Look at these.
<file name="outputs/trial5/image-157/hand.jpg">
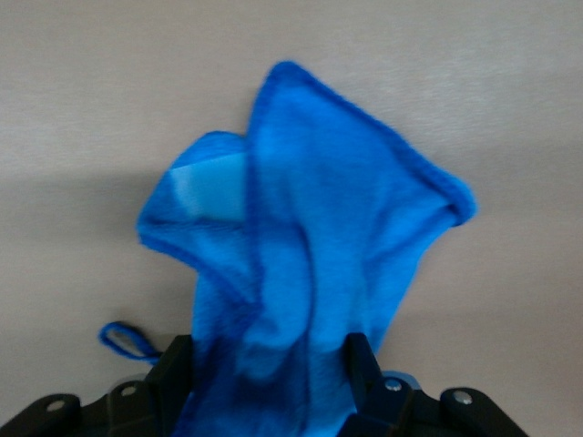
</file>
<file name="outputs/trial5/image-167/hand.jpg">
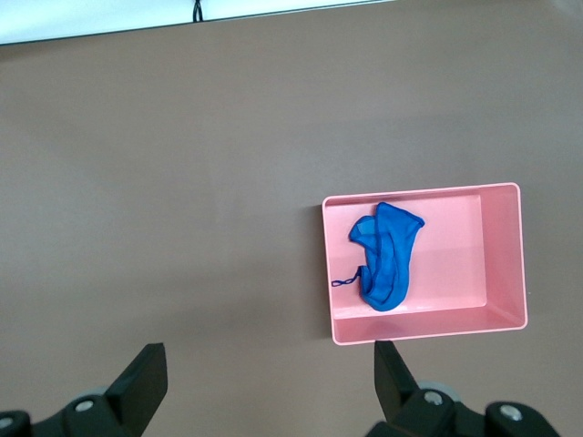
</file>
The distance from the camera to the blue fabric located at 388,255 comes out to 0.629 m.
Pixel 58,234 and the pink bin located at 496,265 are 0.809 m apart.
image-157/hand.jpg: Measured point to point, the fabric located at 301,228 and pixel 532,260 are 0.105 m apart.
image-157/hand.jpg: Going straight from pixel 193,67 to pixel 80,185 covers 0.069 m.
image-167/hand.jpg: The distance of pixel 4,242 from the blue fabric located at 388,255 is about 0.713 m.
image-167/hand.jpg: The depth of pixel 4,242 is 0.654 m.
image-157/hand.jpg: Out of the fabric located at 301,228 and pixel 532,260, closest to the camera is the fabric located at 301,228.
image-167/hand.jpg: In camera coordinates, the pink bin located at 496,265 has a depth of 0.631 m.
